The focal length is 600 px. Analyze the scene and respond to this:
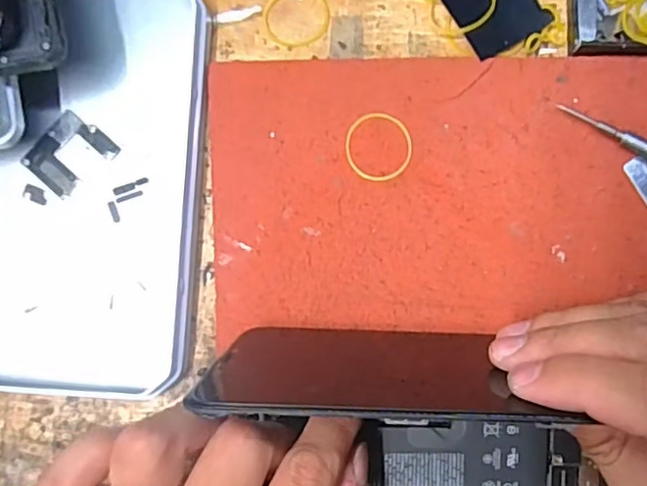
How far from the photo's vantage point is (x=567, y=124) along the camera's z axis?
9.93 inches

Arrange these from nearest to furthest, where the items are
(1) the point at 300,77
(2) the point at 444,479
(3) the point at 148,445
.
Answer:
(3) the point at 148,445
(2) the point at 444,479
(1) the point at 300,77

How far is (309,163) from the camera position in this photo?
0.269 metres

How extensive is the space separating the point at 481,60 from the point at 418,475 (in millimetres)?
181

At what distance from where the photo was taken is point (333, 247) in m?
0.266

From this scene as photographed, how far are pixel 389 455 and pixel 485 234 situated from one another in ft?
0.339

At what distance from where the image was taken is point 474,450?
0.797ft

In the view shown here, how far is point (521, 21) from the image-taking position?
0.259 meters

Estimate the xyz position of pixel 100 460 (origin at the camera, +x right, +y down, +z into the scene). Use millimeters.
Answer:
(-69, 71, 207)

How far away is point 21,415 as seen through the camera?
0.939 ft

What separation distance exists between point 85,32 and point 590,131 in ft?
0.726

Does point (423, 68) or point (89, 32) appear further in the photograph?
point (89, 32)

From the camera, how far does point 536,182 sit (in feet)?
0.831

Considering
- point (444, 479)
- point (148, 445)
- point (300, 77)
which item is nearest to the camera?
point (148, 445)

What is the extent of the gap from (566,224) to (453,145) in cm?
6.0

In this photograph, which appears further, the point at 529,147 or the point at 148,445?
the point at 529,147

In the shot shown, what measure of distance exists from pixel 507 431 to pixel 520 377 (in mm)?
73

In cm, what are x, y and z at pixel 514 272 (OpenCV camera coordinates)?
(8.4, 1.3, 25.2)

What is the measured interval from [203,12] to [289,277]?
4.56 inches

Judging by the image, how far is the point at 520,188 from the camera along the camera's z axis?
25.4 centimetres

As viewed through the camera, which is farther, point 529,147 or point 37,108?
point 37,108

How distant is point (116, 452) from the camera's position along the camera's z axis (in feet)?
0.671

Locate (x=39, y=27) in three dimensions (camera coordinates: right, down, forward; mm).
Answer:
(-99, -77, 254)
